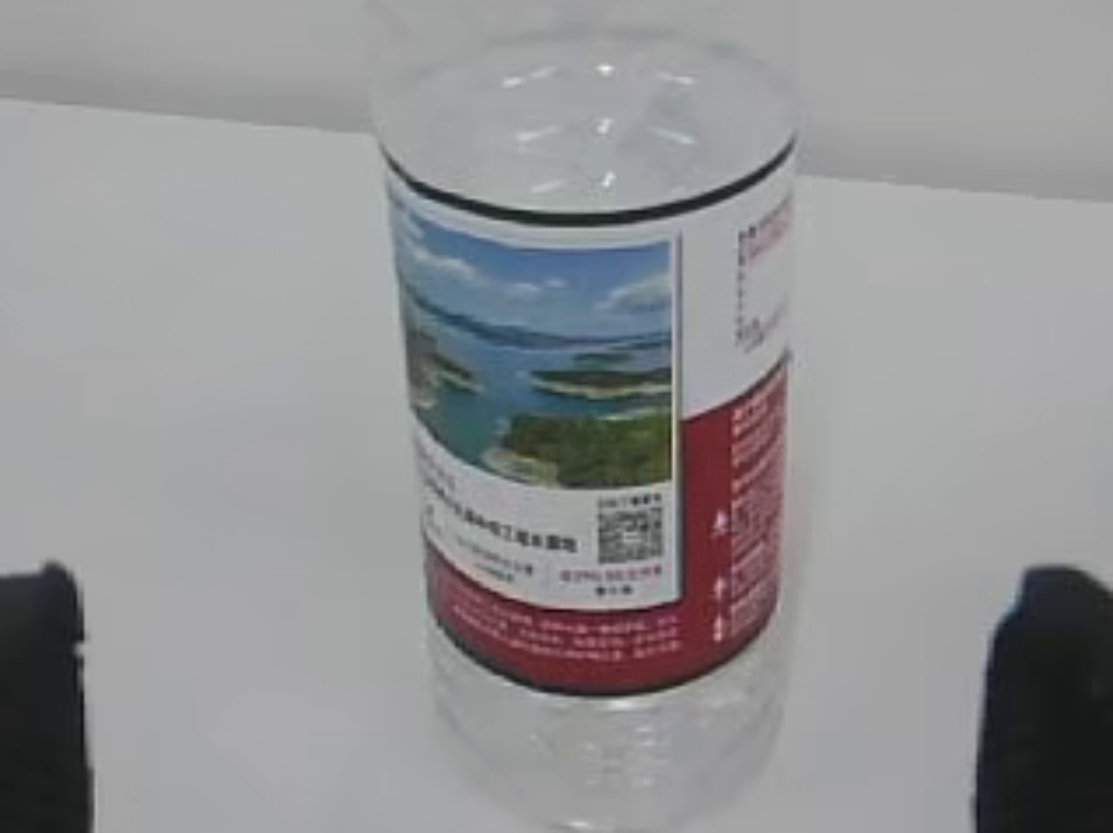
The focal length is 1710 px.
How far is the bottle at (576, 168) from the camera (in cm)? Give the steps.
Actual size ≈ 5.9 cm
Edge pixels: (386, 168), (796, 168)
Size in the image = 796 − 386 = 410 px
Distance = focal length × actual size / size in the image = 1710 × 5.9 / 410 = 24.6 cm
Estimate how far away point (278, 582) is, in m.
0.364
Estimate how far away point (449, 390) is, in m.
0.259
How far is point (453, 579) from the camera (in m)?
0.282
